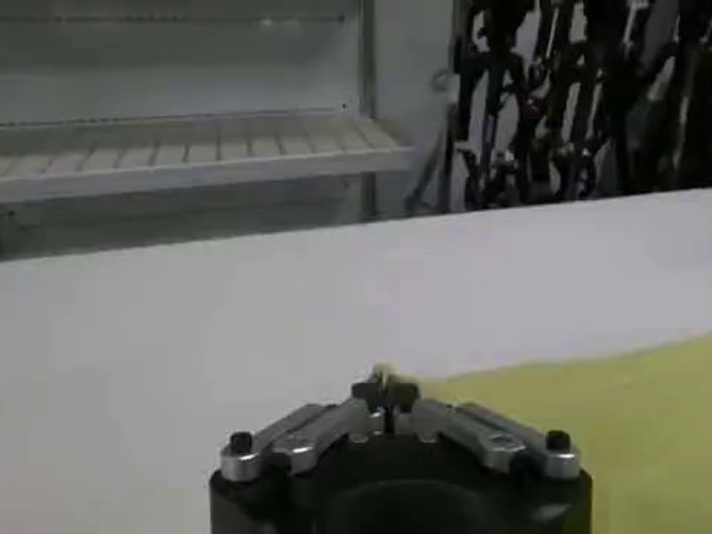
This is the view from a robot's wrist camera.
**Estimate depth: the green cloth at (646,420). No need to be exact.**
Around 24 cm.

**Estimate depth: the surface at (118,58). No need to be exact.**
Around 103 cm.

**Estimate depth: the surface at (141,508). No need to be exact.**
Around 20 cm.

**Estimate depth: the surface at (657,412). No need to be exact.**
Around 25 cm.

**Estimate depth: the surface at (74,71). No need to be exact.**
Around 102 cm.

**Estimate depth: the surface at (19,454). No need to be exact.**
Around 23 cm.

